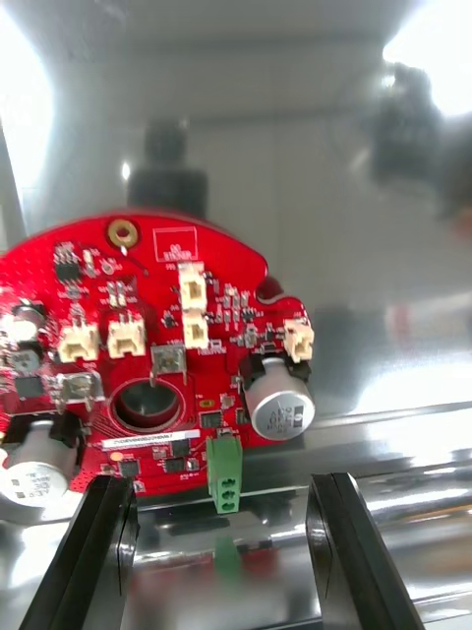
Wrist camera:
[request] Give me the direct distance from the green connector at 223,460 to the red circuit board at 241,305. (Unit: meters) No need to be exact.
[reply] 0.05 meters.
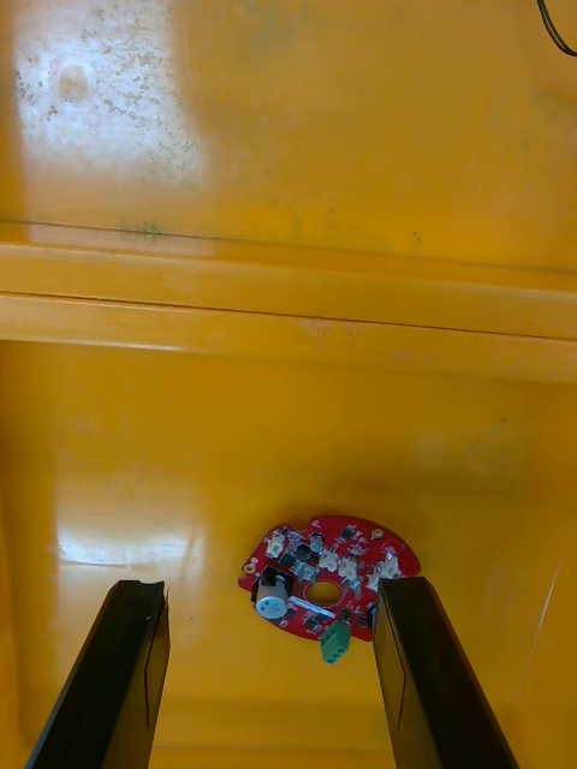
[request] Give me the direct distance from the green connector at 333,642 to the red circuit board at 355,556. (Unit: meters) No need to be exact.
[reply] 0.06 meters.
